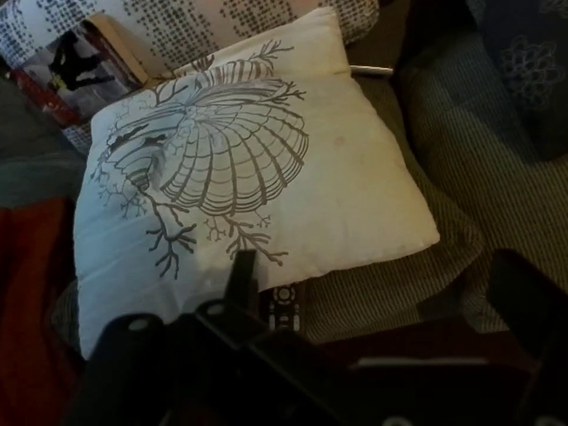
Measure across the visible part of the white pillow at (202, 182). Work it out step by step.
True size ~ 37.6 cm
Endpoints: (75, 222), (385, 125)
Size in the image = sqrt((385 - 75)**2 + (222 - 125)**2) = 325 px
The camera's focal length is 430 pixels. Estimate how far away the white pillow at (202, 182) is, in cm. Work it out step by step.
Distance = focal length * true size / size in the image = 430 * 37.6 / 325 = 49.7 cm
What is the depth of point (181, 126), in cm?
51.6
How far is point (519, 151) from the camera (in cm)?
56.0
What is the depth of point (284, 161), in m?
0.47
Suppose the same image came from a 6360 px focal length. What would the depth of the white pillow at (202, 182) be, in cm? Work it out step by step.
Distance = focal length * true size / size in the image = 6360 * 37.6 / 325 = 735.8 cm
